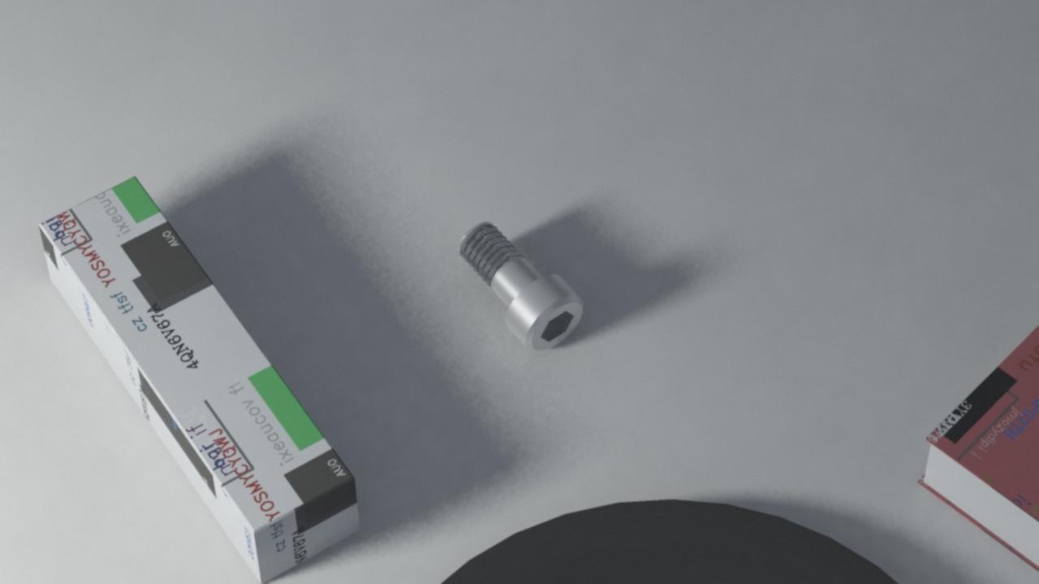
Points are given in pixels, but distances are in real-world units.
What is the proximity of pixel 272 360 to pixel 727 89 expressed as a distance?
24.7cm

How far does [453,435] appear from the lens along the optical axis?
1.298 m

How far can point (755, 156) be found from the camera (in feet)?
4.528

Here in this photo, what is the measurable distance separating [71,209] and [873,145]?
1.164ft

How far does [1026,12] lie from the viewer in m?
1.426

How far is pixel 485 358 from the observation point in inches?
51.97

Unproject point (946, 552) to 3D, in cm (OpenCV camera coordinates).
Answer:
(17.4, 10.6, 126.5)

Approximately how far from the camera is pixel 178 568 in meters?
1.263

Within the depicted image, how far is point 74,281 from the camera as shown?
1.301 meters

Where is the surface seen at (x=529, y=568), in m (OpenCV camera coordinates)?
(0.004, 0.111, 1.247)

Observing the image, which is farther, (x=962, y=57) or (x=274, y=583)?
(x=962, y=57)

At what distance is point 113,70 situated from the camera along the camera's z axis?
1411mm

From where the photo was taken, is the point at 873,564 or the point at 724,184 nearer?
the point at 873,564

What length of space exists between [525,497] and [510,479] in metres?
0.011

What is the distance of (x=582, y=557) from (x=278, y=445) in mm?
130

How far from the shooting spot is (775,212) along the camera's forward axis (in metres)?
1.363

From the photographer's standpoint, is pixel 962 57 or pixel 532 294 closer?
pixel 532 294
